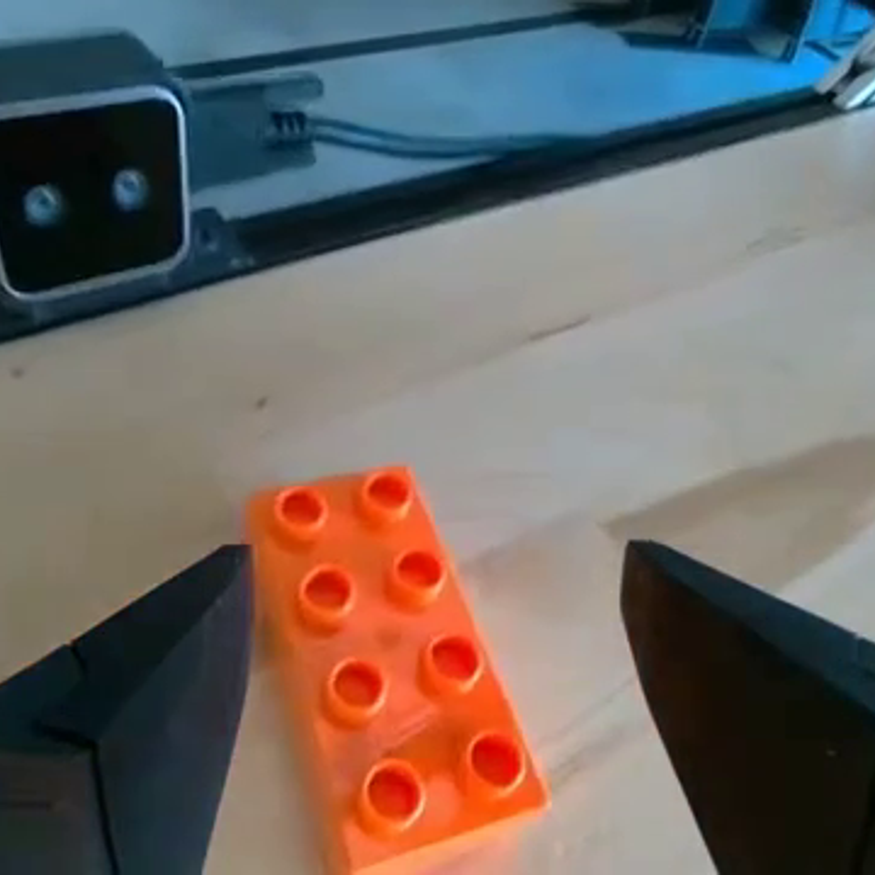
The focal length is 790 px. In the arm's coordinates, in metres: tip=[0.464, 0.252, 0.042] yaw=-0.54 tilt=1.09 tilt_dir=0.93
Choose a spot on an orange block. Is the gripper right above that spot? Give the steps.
Orange block: pixel (424, 778)
Spot straight below the gripper: (410, 651)
Gap right in the image: about 0.002 m
Gap up in the image: about -0.020 m
Image right, in the arm's axes = (cos(yaw), sin(yaw)) = (cos(-0.54), sin(-0.54)) = (0.858, -0.514)
Image up, in the arm's axes = (-sin(yaw), cos(yaw)) = (0.514, 0.858)
Move = gap right * image right + gap up * image up = 0.002 * (0.858, -0.514) + (-0.020) * (0.514, 0.858) = (-0.009, -0.018) m
Goal = tip + move = (0.464, 0.252) + (-0.009, -0.018) = (0.455, 0.234) m
Distance to move = sqrt((-0.009)^2 + (-0.018)^2) = 0.02012 m
Lined up (within 0.02 m)? 0.02012 >= 0.02, so no
